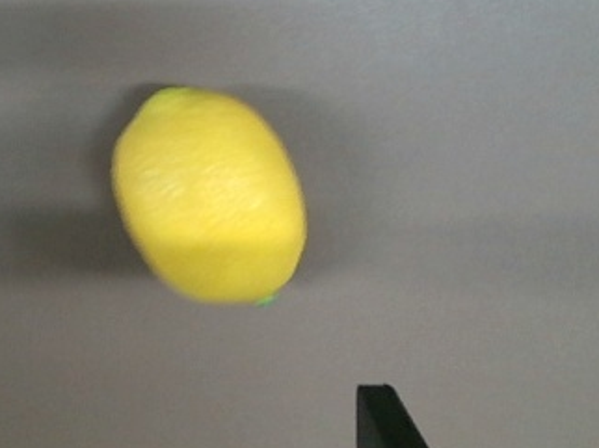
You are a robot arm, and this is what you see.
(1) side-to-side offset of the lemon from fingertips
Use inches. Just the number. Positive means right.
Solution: +0.7
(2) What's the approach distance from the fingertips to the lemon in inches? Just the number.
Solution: 3.2
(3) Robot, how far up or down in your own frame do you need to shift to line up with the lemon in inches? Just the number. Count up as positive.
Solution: +1.2
